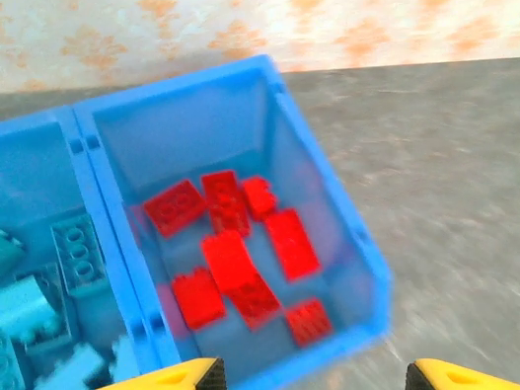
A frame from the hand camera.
Question: Which would use up more space in a suitcase: the blue bin at (156, 135) or the red lego at (179, 206)?
Answer: the blue bin

Question: Which side of the image centre has room free of the blue bin at (156, 135), right or left?
Answer: right

Question: If a sorter got both items wrong, which would it have put in the 'small' bin: the red lego at (179, 206) or the blue bin at (156, 135)?
Answer: the blue bin

Question: Suppose the image is mirrored so that its top and bottom trade places. Is the red lego at (179, 206) then on the right or left side?
Answer: left

